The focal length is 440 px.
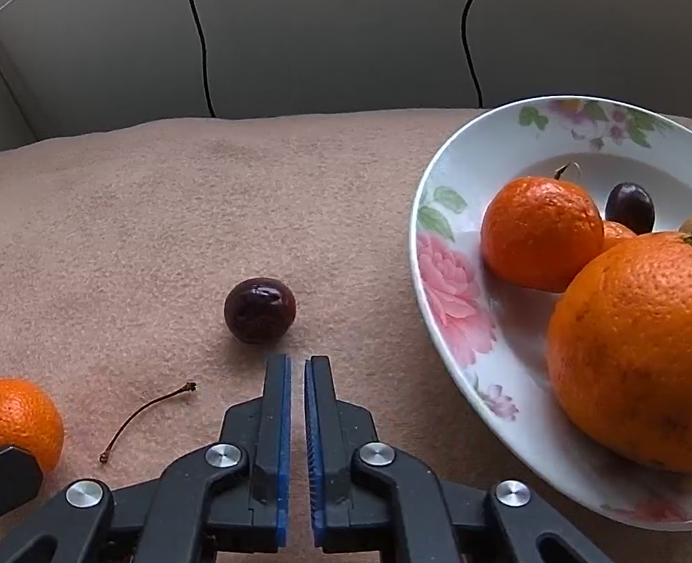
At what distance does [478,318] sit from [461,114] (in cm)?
14.8

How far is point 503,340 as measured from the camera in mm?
126

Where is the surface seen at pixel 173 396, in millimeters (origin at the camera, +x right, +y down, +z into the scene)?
(-58, 40, 140)

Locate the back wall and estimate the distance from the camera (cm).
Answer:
(287,31), 32.1 cm

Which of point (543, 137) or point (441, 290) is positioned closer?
point (441, 290)

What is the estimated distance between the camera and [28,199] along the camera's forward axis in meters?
0.218

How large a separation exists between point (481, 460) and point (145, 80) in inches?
16.18

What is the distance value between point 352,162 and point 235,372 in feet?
0.380

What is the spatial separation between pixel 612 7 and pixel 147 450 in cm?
44.4

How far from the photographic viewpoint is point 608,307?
85 mm

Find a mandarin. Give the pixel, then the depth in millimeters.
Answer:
(542, 232), 119 millimeters

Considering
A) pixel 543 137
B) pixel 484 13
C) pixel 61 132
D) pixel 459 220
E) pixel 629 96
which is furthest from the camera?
pixel 61 132

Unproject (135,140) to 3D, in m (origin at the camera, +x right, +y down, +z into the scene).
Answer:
(-0.128, -0.087, 0.239)

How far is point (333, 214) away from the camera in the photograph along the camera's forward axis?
0.186 meters

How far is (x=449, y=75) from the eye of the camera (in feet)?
1.131

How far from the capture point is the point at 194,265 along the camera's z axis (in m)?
0.175

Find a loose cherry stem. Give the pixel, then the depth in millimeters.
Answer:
[138, 412], 136 millimeters

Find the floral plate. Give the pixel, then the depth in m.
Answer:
[452,270], 0.134 m

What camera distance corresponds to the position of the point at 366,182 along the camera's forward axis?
19.7 centimetres

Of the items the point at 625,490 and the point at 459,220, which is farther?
the point at 459,220

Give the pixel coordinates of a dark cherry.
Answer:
[259,309]

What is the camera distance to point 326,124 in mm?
230
